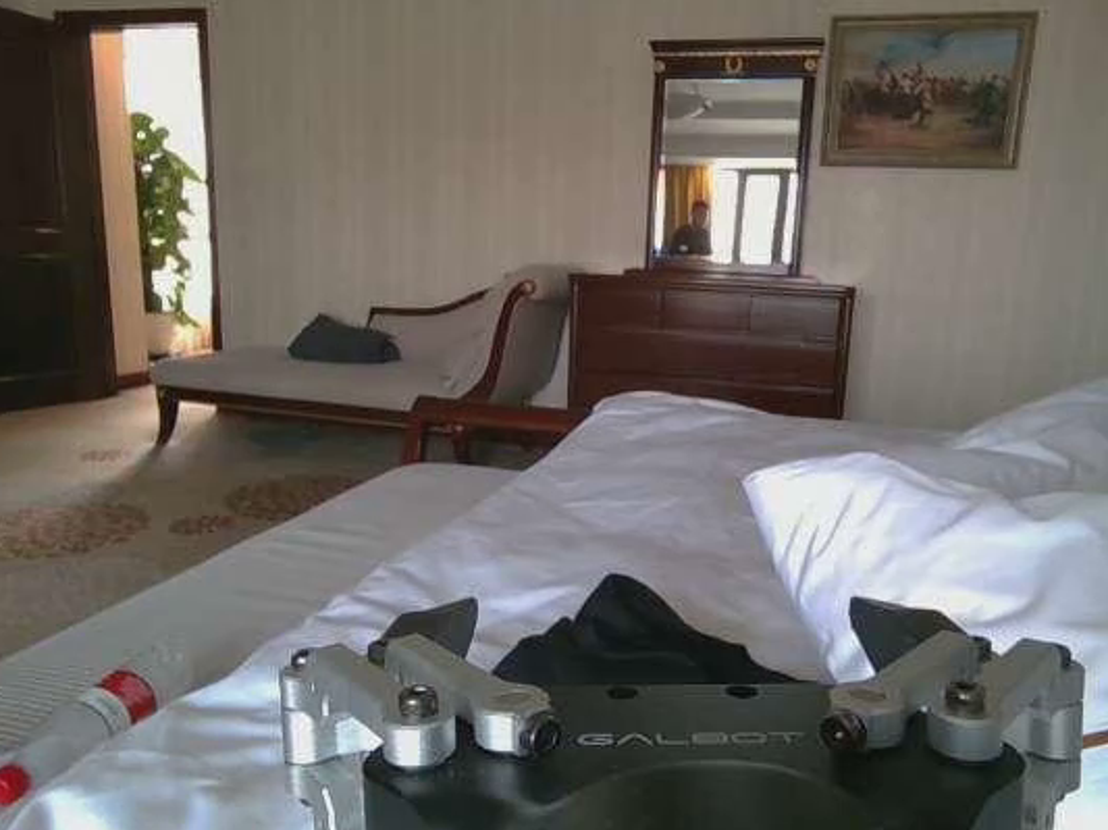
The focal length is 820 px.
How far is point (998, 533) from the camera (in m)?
0.435
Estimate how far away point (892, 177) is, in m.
3.390
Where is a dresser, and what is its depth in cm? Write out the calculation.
Location: (753, 342)
Endpoints: (572, 335), (846, 347)
Size in the image = sqrt((846 - 572)^2 + (347 - 335)^2) = 274 px
Physical size: about 108.9 cm
Depth = focal length * physical size / size in the image = 820 * 108.9 / 274 = 325.9 cm
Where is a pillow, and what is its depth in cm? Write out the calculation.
Location: (333, 342)
Endpoints: (299, 336), (394, 343)
Size in the image = sqrt((394 - 299)^2 + (343 - 336)^2) = 95 px
Physical size: about 43.3 cm
Depth = focal length * physical size / size in the image = 820 * 43.3 / 95 = 373.7 cm
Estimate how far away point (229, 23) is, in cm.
395.0
